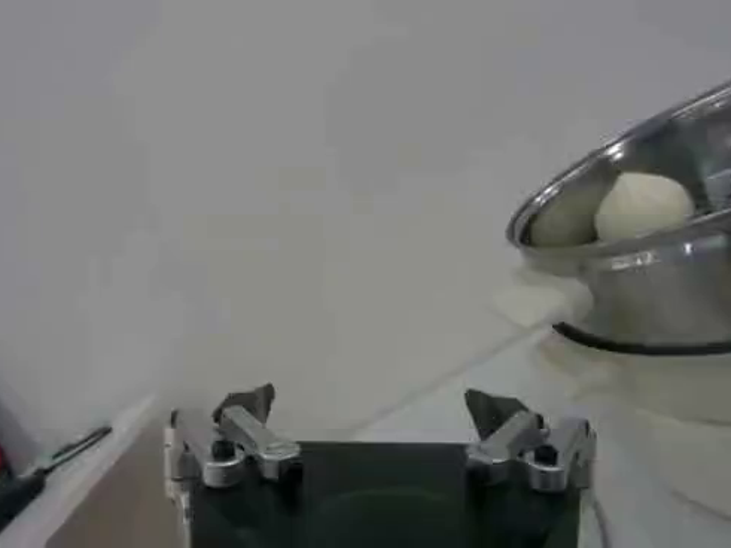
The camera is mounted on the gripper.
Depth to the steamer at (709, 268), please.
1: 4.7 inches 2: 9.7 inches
2

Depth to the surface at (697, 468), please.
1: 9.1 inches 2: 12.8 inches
2

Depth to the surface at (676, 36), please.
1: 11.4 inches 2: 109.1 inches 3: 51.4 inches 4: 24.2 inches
4

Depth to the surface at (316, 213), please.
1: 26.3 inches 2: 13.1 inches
1

